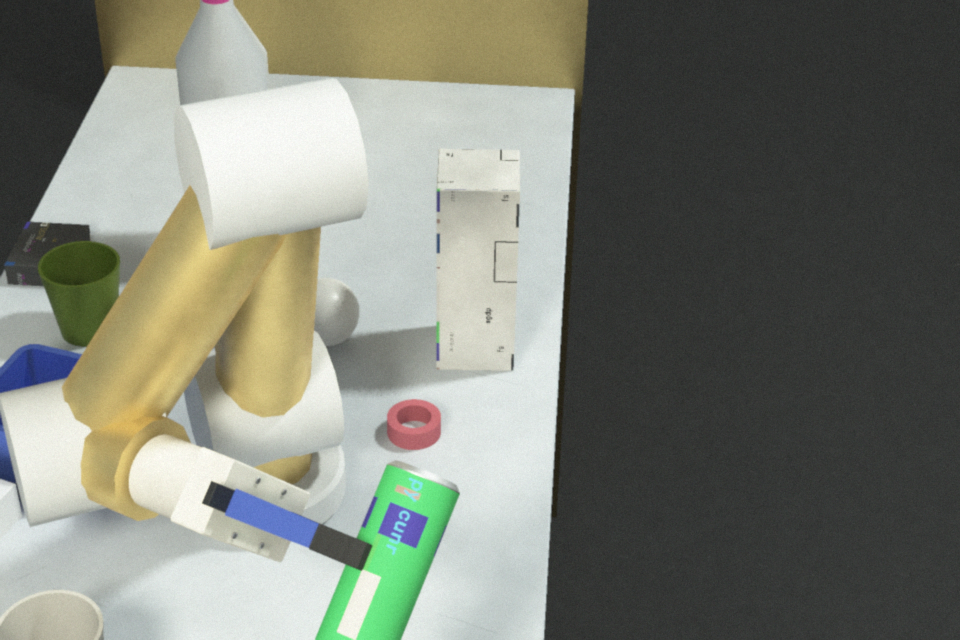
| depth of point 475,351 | 1.57 m. |
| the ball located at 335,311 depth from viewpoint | 1.57 m. |
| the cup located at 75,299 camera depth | 1.56 m. |
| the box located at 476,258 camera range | 1.51 m. |
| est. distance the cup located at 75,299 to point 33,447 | 0.39 m. |
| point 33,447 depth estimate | 1.19 m. |
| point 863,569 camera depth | 2.39 m. |
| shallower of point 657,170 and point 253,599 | Point 253,599. |
